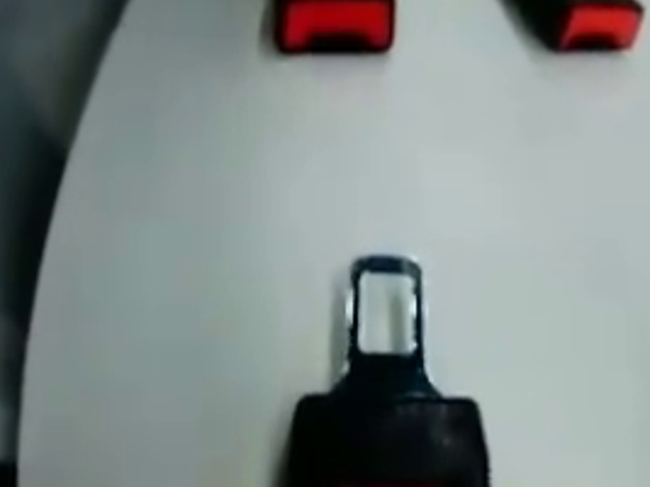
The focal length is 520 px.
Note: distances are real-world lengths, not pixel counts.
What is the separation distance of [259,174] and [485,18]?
0.140 metres

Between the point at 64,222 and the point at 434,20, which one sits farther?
the point at 434,20

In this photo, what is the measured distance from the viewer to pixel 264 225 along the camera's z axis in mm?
171

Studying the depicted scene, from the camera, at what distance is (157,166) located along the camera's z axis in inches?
7.27

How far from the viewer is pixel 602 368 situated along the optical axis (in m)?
0.142

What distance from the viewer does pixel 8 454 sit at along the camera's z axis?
13.9 centimetres

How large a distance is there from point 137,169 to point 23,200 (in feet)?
0.194

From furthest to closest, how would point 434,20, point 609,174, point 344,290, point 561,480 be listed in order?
point 434,20, point 609,174, point 344,290, point 561,480

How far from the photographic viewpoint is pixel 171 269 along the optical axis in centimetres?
16.4

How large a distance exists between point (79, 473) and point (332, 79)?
17.2 cm

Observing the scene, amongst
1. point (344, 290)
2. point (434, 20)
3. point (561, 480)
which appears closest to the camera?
point (561, 480)

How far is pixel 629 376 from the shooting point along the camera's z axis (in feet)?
0.461

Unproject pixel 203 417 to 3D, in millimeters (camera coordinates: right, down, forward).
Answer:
(-36, 50, 140)

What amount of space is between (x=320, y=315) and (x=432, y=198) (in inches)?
2.24

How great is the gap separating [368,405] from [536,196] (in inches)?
3.99

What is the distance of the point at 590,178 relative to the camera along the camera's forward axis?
17.8cm

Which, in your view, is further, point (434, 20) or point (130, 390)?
point (434, 20)

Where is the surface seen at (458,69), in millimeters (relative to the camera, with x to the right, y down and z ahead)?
(56, -75, 207)

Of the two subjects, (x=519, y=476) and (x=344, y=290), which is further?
(x=344, y=290)

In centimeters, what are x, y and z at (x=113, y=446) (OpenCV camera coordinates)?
(-6.4, 5.9, 13.6)

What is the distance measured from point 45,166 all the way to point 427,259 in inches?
6.83

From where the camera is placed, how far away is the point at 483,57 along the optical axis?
0.694 ft

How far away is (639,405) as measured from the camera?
135 mm
